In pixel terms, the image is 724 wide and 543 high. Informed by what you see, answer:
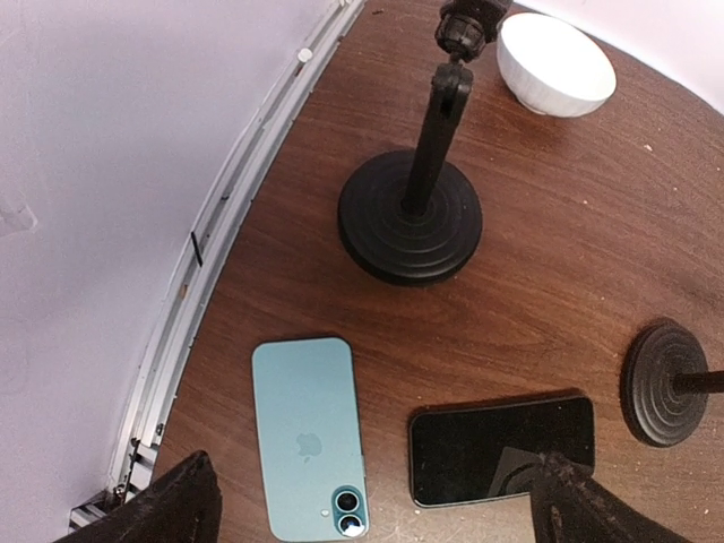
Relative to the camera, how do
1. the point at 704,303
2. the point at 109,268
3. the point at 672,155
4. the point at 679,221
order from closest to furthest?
the point at 109,268
the point at 704,303
the point at 679,221
the point at 672,155

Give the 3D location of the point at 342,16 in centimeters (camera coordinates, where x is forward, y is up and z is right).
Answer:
(40.5, 34.1, -3.9)

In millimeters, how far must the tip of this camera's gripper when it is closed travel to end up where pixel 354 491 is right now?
169

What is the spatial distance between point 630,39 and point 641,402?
48.7 cm

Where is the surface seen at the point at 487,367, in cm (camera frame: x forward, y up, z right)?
(26.9, -6.2, 8.5)

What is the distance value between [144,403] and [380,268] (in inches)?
8.64

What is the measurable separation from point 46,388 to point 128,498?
126 mm

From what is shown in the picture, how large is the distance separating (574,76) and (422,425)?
33.9 cm

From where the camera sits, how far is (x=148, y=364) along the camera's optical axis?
27.1 centimetres

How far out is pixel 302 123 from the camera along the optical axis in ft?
1.042

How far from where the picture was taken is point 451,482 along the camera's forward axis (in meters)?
0.239

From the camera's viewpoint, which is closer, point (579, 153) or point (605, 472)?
point (605, 472)

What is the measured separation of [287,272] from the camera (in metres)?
0.282

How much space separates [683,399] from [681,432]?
30mm

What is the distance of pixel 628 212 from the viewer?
0.311m

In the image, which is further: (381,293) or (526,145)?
(526,145)

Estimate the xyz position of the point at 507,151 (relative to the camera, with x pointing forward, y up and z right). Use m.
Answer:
(0.319, 0.120, 0.123)

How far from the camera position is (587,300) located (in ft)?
0.936

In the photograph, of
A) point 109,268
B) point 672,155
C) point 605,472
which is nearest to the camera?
point 109,268

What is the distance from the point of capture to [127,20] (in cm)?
15.2

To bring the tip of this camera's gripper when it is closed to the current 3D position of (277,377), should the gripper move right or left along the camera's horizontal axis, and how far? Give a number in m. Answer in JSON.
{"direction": "left", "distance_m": 0.067}

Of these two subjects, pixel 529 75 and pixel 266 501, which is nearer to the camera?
pixel 266 501

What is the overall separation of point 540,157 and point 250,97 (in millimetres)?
288

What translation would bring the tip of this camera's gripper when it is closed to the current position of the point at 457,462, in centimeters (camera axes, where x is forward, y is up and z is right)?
(15.0, -7.3, 5.8)

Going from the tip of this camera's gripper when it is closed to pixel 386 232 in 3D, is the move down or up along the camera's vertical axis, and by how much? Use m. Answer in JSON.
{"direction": "up", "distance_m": 0.089}

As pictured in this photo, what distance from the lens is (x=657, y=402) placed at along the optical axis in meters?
0.246

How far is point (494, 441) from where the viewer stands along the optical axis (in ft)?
0.809
